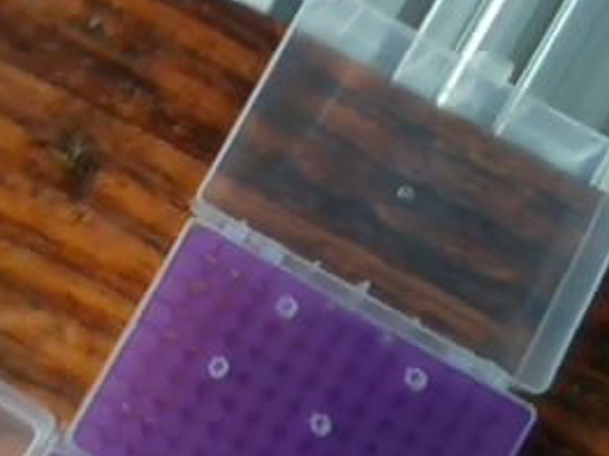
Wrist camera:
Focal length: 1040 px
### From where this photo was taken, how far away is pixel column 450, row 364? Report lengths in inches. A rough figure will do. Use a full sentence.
Measured from the camera, pixel column 450, row 364 is 13 in away.

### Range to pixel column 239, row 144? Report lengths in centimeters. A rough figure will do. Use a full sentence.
Seen from the camera, pixel column 239, row 144 lies at a depth of 36 cm.

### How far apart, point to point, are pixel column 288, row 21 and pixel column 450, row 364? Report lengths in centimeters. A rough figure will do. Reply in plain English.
Straight-line distance, pixel column 288, row 21 to pixel column 450, row 364: 13 cm.

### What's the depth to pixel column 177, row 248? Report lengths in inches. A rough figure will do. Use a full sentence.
Pixel column 177, row 248 appears at a camera distance of 12 in.

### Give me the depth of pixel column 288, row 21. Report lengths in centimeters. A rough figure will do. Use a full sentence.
Pixel column 288, row 21 sits 36 cm from the camera.

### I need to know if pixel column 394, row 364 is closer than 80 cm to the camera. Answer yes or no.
Yes

